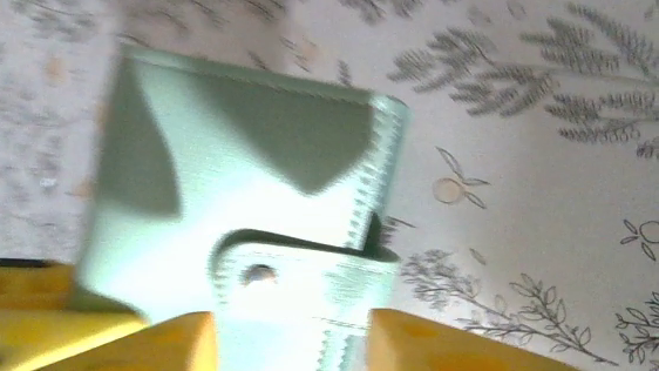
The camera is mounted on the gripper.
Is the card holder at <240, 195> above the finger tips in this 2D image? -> Yes.
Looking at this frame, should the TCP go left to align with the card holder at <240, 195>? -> Yes.
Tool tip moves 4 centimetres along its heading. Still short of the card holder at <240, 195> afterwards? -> No.
